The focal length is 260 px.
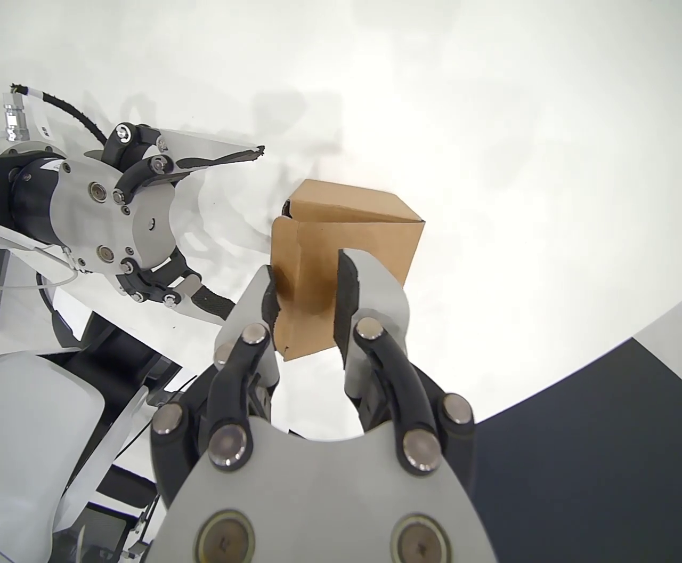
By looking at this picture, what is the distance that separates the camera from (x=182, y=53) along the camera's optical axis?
177mm

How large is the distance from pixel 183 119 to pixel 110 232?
11.2 cm

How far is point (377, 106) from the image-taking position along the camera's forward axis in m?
0.190

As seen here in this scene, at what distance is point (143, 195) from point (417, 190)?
200 millimetres

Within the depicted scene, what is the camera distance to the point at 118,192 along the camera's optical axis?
0.135m

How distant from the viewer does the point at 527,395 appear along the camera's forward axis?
33.1 centimetres

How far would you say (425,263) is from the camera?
0.248m

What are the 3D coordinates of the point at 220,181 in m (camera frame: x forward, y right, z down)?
(0.220, -0.097, -0.080)

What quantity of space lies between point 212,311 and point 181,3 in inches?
8.79

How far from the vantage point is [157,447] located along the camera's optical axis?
0.062 m

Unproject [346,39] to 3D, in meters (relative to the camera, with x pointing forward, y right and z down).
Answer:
(0.170, 0.011, -0.165)

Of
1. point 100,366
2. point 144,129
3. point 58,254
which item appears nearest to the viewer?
point 144,129

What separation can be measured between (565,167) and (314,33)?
0.747 feet

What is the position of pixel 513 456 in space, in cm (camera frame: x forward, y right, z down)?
(32.5, 25.2, 25.3)

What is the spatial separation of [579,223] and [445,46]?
19.8 cm

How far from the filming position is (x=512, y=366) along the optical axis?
0.306 meters

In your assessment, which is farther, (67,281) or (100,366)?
(100,366)

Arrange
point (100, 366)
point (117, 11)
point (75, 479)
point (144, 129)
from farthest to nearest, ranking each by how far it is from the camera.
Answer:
point (100, 366) > point (75, 479) > point (117, 11) > point (144, 129)

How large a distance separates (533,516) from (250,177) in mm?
525

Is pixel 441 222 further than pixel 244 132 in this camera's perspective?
Yes

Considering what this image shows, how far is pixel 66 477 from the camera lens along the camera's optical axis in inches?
10.29

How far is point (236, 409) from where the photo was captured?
0.208 feet

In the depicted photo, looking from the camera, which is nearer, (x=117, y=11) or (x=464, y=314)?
(x=117, y=11)
